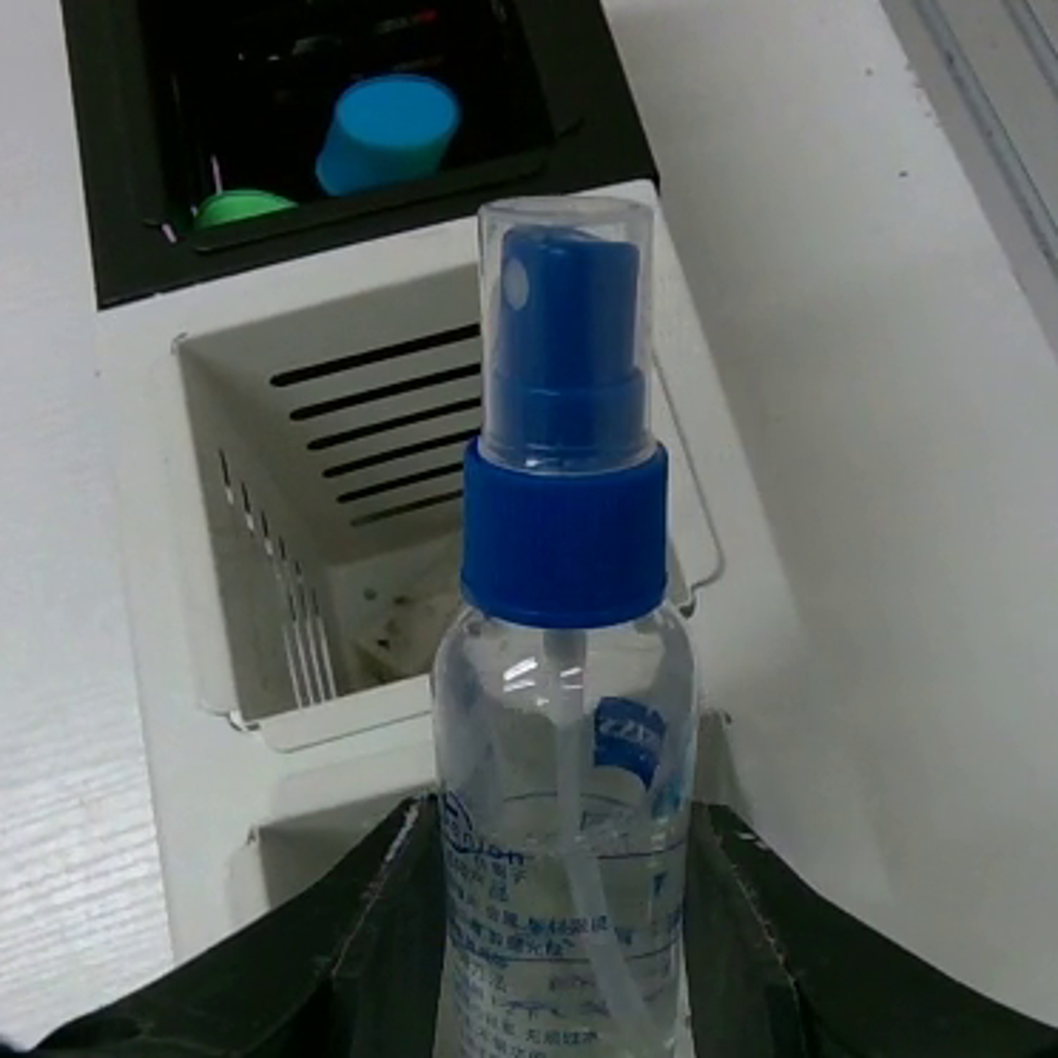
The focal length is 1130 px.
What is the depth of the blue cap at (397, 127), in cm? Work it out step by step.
Real size ≈ 2.8 cm
Endpoints: (324, 144), (460, 114)
Size in pixels = √((460 − 324)² + (144 − 114)²) = 139 px
Depth = focal length × real size / size in pixels = 1130 × 2.8 / 139 = 22.8 cm
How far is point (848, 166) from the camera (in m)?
0.356
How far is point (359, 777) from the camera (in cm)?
17.2
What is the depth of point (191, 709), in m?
0.177
